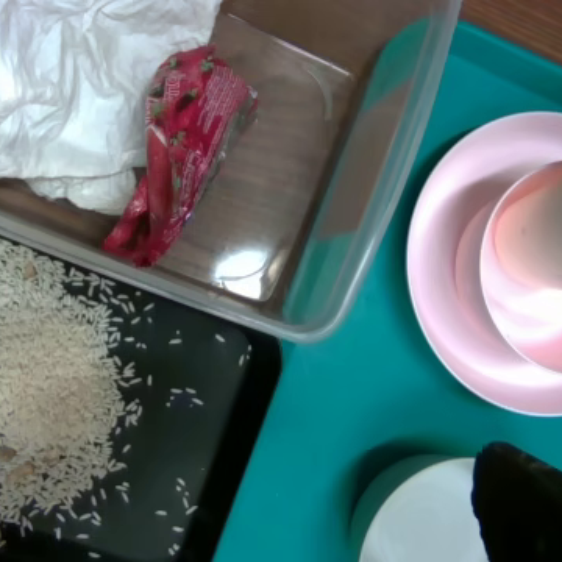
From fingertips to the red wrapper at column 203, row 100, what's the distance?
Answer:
around 0.211 meters
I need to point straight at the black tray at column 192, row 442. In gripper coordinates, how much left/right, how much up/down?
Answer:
left by 0.024 meters / down by 0.145 meters
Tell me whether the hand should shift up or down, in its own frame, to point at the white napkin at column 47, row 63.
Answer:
up
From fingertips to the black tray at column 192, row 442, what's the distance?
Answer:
around 0.215 meters
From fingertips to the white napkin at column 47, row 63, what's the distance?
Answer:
around 0.241 meters
